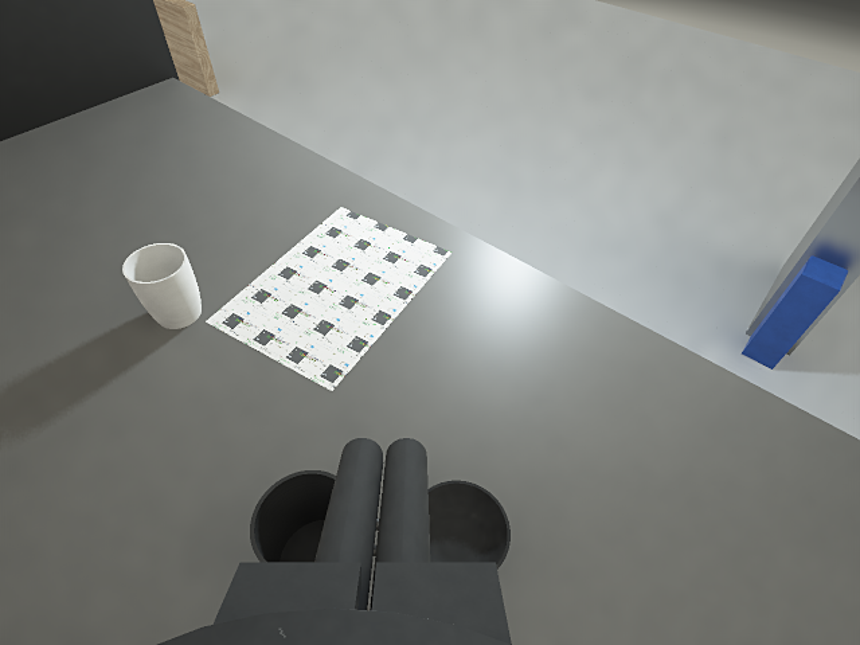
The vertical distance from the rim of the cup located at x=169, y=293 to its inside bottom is 8.8 centimetres.
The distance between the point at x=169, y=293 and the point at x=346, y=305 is 21.8 centimetres.
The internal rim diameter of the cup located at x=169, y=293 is 6.8 centimetres.
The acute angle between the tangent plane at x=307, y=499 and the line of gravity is 0°.
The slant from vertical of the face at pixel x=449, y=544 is 90°.
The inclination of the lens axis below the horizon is 49°.
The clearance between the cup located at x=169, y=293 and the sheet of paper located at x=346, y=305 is 1.3 centimetres.
